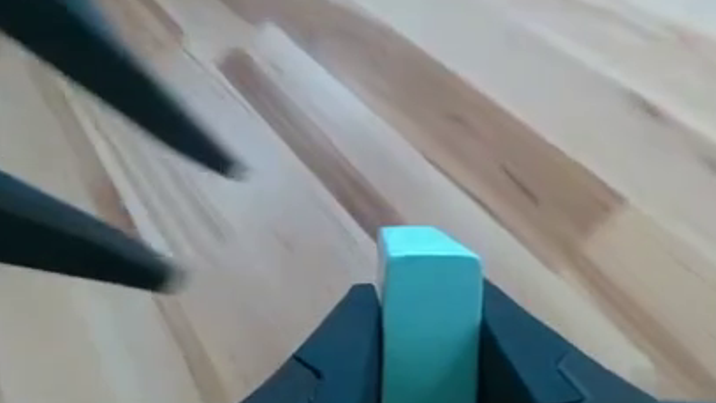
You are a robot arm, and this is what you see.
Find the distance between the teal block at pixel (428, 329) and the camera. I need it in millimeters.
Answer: 85 millimeters
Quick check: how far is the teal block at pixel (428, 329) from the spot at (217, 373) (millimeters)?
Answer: 181 millimeters
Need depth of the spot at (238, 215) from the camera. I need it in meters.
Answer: 0.28 meters
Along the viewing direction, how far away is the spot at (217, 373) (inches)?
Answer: 10 inches
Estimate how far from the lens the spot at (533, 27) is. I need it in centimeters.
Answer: 29 centimeters
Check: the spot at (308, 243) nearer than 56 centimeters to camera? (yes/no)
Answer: yes
